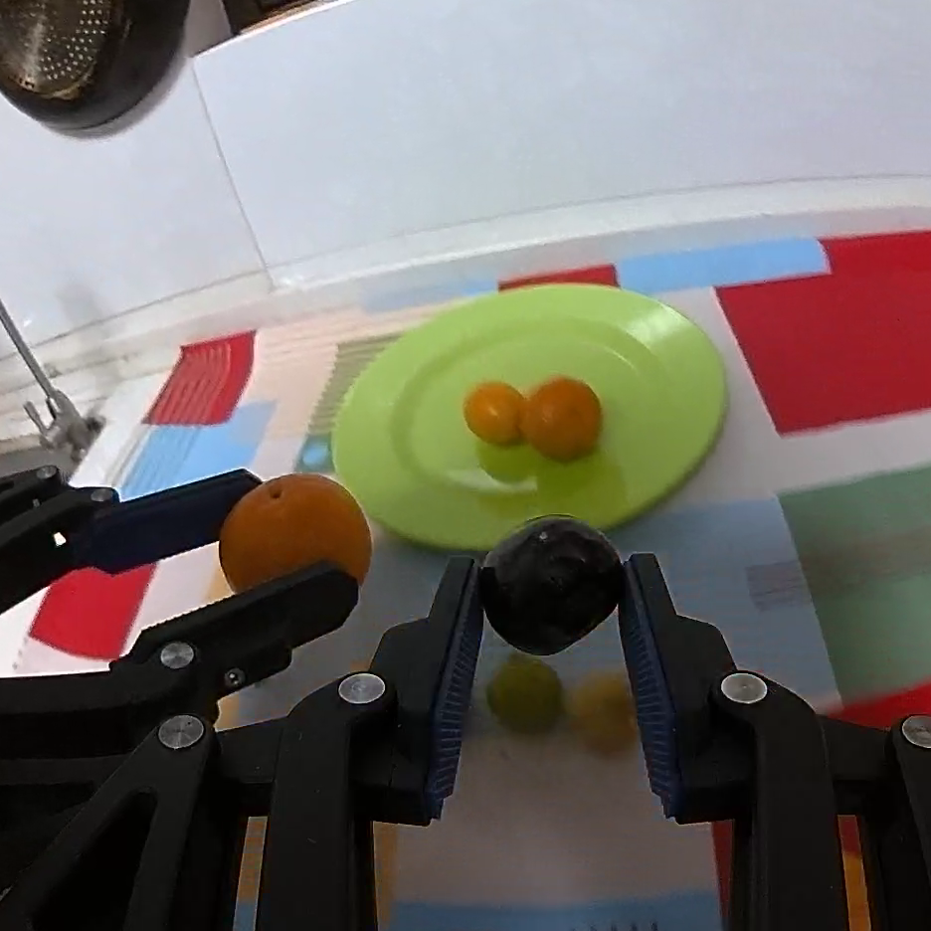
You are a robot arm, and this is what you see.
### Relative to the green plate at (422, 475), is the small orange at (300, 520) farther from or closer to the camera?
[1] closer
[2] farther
[1]

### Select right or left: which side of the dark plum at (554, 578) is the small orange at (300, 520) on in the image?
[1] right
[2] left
[2]

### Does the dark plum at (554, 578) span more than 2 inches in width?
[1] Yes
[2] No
[2]

